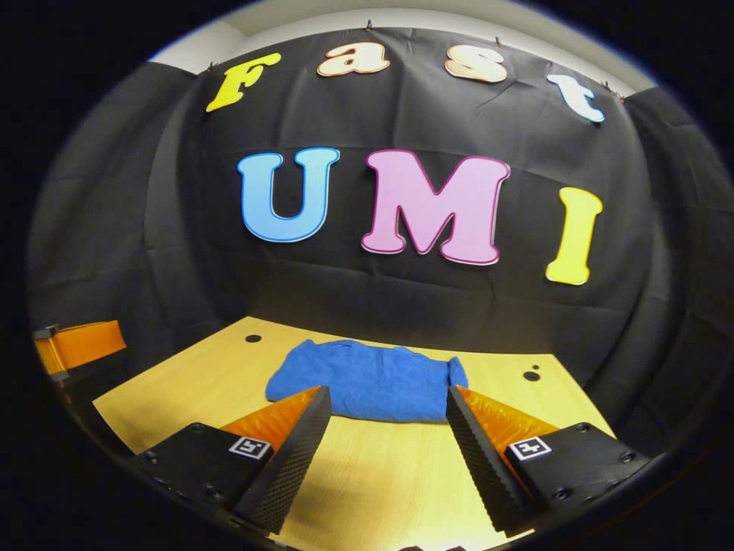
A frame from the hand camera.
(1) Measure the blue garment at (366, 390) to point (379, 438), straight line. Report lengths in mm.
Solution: 148 mm.
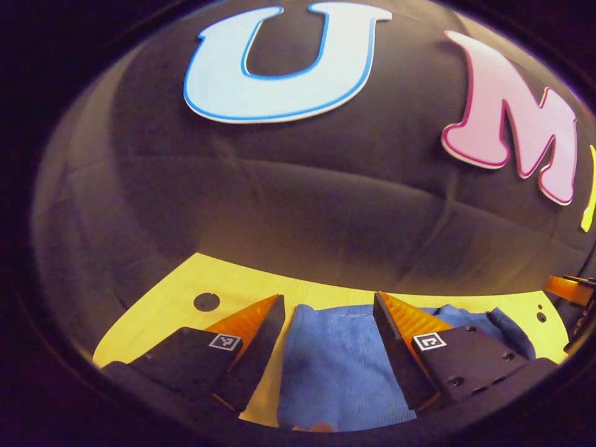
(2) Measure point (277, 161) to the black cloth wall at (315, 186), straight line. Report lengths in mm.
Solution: 63 mm.
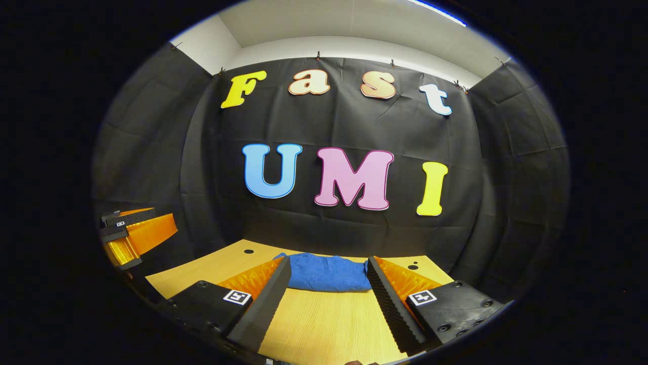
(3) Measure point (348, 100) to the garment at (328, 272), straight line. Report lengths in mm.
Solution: 916 mm.
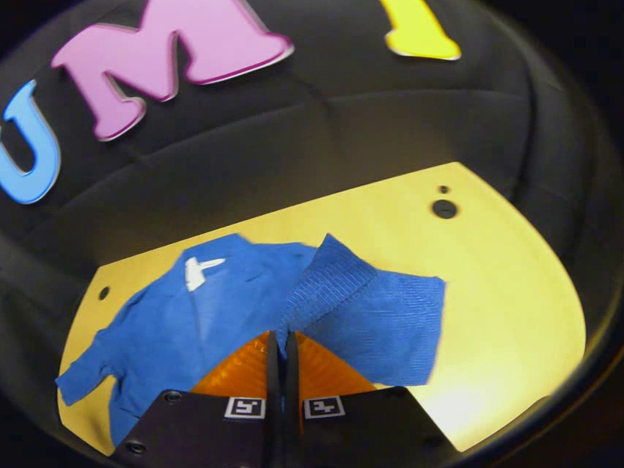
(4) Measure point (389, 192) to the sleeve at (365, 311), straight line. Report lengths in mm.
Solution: 298 mm.
